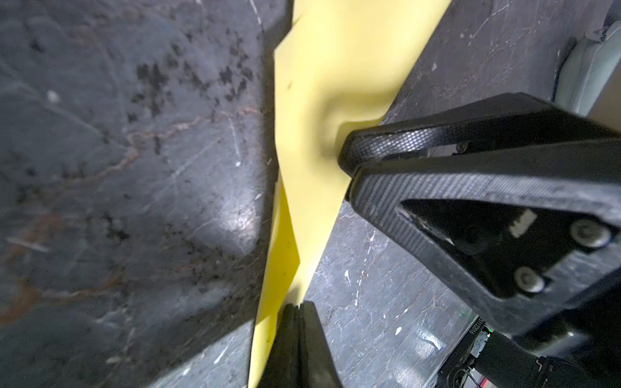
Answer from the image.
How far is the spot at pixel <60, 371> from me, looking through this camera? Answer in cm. around 6.2 cm
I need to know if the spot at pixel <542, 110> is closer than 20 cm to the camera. yep
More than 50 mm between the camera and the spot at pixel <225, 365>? yep
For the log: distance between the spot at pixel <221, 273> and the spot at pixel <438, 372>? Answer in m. around 0.363 m
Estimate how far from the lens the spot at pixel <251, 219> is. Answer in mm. around 83 mm
